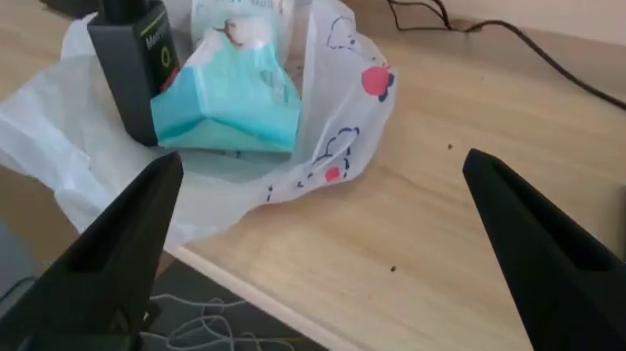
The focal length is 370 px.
Q: Can you tell how far the bottle at (136, 59) is from the camera?
A: 9.0 in.
Q: Can you tell how far the point at (166, 328) is from the camera?
A: 43.2 in.
Q: Can you tell how far the pack at (233, 94) is from the camera?
A: 9.3 in.
Q: Can you tell how far the bag at (313, 144) is from the camera?
A: 9.5 in.
Q: Can you tell how far the point at (362, 224) is from the camera?
A: 9.3 in.
Q: Can you tell how far the point at (595, 147) is from the camera?
A: 11.8 in.
Q: Is the point at (394, 126) more remote from the camera than the point at (325, 285)? Reply YES or NO.
A: YES.
Q: Checking: how far is the point at (278, 224) from my camera right now?
A: 9.2 in.
